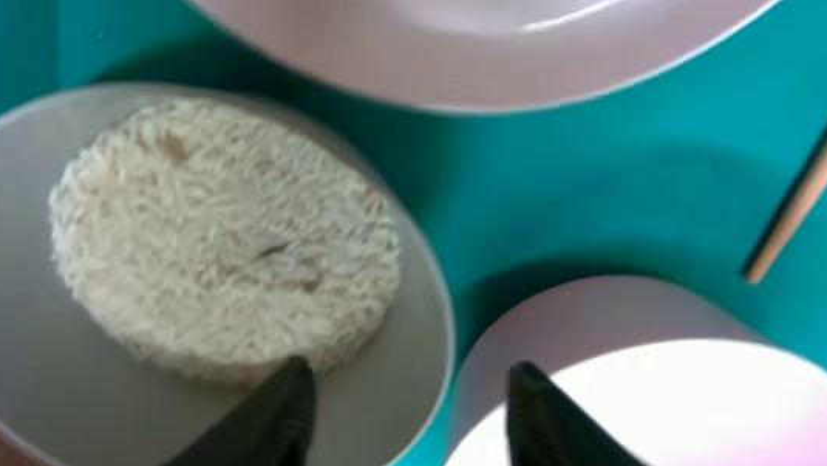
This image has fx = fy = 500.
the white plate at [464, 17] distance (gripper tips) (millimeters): 86
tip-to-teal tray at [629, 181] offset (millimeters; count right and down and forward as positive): (+66, -12, +68)
